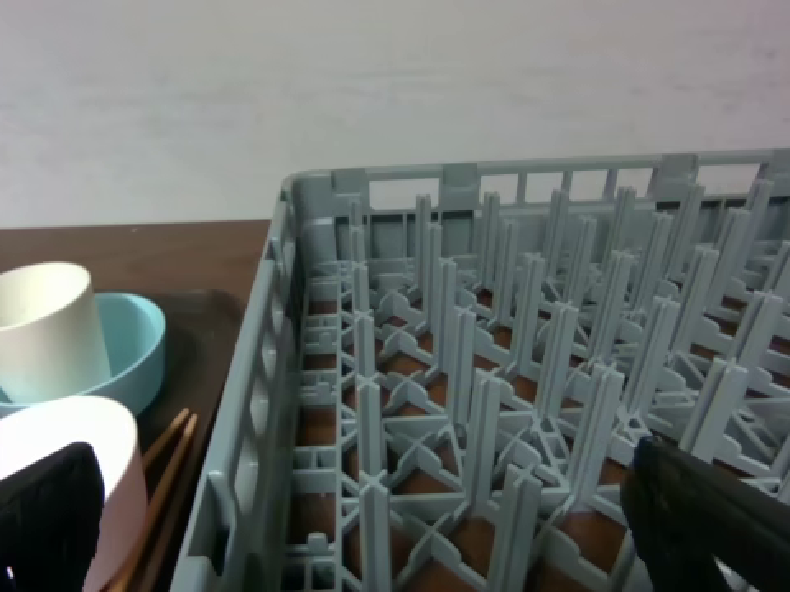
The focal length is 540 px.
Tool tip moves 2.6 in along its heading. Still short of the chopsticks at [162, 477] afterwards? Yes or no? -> Yes
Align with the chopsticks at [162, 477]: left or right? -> Left
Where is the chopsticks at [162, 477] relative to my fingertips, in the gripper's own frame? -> Left by 4.2 in, down by 5.7 in, forward by 6.1 in
